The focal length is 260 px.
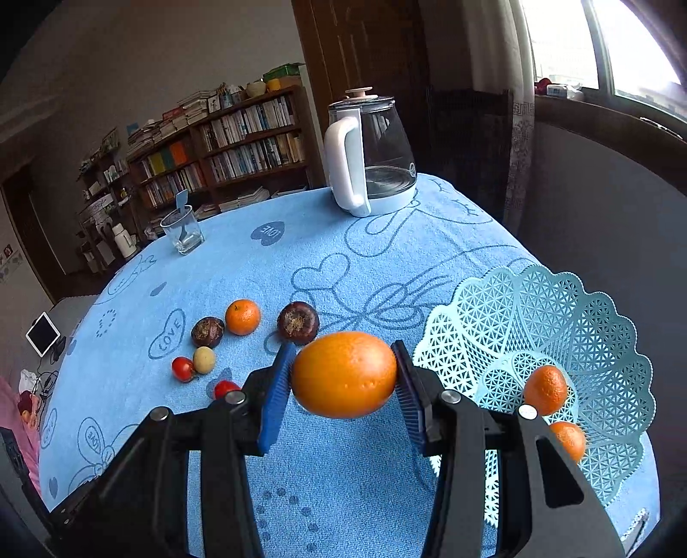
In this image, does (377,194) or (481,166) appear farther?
(481,166)

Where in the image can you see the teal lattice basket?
(601, 326)

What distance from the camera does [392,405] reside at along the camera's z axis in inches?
7.45

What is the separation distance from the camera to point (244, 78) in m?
1.326

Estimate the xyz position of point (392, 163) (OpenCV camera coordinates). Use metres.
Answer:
(0.080, -0.183, 0.376)

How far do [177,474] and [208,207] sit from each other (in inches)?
87.01

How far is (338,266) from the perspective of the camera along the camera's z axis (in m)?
0.327

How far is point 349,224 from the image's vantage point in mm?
408

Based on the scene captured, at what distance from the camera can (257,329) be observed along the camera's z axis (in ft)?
0.915

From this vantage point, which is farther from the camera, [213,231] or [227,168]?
[227,168]

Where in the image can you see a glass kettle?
(369, 163)

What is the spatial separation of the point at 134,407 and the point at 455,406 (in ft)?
1.064

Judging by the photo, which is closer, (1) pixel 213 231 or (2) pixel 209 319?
(2) pixel 209 319

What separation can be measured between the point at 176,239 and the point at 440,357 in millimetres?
484

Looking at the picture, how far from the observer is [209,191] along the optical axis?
181.1 centimetres

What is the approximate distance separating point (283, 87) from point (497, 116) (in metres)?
1.242

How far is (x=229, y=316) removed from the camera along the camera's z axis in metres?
0.262

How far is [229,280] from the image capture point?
349 mm

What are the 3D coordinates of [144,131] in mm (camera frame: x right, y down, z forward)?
(-1562, -1193, 1401)
